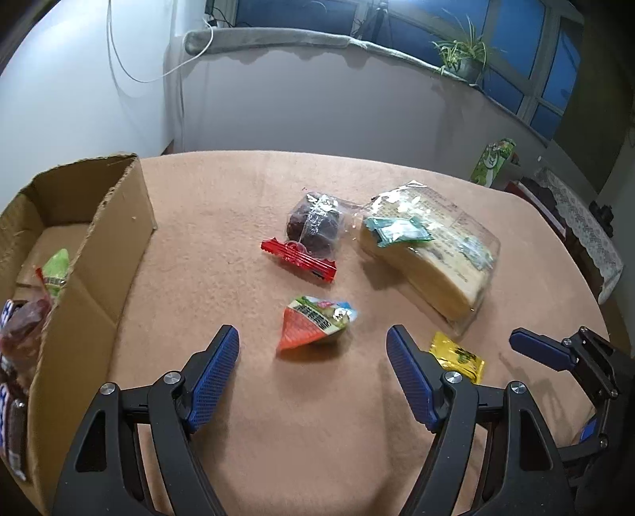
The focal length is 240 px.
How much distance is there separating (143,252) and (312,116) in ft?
2.02

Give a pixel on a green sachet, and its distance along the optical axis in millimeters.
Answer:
(399, 231), 154 millimeters

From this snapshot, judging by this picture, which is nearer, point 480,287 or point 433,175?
point 480,287

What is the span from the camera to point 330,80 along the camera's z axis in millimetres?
520

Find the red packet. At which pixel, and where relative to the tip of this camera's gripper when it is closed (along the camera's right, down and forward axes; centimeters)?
(298, 260), offset (-1.0, -3.7, 2.6)

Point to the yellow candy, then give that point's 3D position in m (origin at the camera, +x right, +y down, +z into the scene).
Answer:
(460,355), at (0.094, 0.058, 0.127)

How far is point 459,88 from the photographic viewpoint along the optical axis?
1.747 feet

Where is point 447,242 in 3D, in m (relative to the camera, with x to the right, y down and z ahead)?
(0.098, -0.016, 0.159)

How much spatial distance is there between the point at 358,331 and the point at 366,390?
3.7 centimetres

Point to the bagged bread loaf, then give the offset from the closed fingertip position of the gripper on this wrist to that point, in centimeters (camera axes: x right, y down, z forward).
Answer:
[430, 258], offset (7.8, -3.9, 2.0)

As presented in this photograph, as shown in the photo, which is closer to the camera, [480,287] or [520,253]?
[480,287]

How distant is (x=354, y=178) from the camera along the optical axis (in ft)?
0.84

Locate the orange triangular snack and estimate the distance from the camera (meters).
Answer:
[313, 327], 0.120 meters

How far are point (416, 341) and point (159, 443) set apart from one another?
0.15m

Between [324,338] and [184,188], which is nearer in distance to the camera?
[324,338]

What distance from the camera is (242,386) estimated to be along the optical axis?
0.358 feet

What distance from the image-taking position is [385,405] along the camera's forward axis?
112 mm

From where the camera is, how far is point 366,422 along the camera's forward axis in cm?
10.5

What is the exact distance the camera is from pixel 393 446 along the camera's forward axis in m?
0.10

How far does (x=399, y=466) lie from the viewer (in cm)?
8.9

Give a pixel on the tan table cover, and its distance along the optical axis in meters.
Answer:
(237, 222), 0.185 meters

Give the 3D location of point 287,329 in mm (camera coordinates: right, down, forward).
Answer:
(-14, 34, 125)

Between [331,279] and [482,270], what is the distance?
0.377 ft
